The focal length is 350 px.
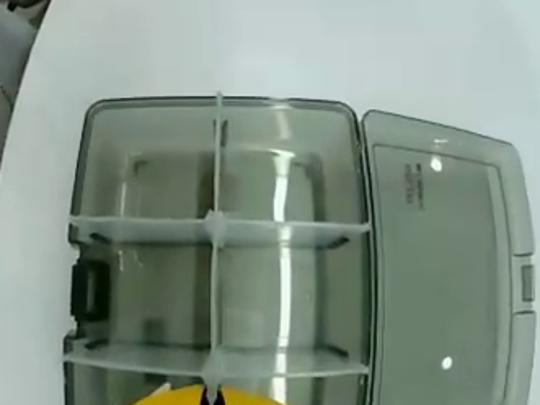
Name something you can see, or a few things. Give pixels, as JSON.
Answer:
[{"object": "clear divider", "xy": [216, 162]}]

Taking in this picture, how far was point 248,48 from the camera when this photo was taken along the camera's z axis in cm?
20.2

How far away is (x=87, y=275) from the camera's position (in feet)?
0.39

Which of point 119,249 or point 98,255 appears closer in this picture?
point 98,255

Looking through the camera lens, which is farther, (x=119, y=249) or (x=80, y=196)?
(x=119, y=249)

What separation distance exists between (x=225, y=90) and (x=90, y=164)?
93 millimetres

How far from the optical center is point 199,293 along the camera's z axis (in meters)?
0.16

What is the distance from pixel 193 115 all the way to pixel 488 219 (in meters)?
0.16

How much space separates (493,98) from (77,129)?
295 millimetres

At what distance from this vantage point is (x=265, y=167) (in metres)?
0.18

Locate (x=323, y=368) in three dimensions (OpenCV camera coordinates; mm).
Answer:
(22, 61, 117)

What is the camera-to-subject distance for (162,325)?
0.15m

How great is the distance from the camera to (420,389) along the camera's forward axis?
133 mm

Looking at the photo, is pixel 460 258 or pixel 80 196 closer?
pixel 80 196

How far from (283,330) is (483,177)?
139 mm

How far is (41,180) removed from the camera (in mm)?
165

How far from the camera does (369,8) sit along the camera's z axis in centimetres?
22.8

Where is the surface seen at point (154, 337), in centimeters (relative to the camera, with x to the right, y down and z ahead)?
(-5.5, 6.5, 15.1)
